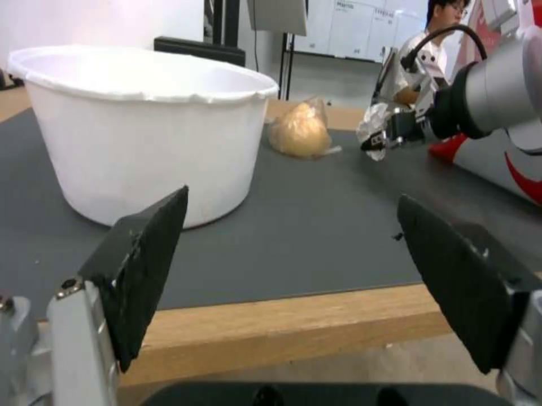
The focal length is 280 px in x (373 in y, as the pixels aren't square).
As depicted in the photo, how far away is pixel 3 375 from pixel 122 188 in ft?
0.599

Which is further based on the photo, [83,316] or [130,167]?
[130,167]

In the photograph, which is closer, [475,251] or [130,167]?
[475,251]

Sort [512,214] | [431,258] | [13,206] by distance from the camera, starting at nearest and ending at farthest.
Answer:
[431,258], [13,206], [512,214]

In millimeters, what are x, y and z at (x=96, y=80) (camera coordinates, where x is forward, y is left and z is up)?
(325, 211, 112)

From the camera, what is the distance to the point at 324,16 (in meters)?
2.659

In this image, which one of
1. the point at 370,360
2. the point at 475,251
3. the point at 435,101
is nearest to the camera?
the point at 475,251

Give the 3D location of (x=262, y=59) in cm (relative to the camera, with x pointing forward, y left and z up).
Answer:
(274.3, 9.4, 108.9)

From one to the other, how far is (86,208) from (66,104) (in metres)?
0.079

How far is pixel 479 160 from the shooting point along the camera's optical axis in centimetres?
45.1

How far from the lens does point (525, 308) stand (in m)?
0.077

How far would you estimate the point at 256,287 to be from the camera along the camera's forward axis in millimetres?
229

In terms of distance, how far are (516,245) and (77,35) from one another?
2.978ft

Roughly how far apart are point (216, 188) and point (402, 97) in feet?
6.455

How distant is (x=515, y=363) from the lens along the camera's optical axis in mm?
79

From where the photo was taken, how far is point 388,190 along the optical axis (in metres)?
0.422

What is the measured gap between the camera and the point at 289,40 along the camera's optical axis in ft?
8.613

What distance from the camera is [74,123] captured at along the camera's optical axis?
0.203m

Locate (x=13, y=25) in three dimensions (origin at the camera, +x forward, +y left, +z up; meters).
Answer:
(0.614, 0.584, 0.304)

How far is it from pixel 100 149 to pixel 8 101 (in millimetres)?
428

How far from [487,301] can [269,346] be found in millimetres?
147

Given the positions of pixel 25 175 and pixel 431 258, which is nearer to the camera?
pixel 431 258

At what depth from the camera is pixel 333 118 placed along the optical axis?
0.709m
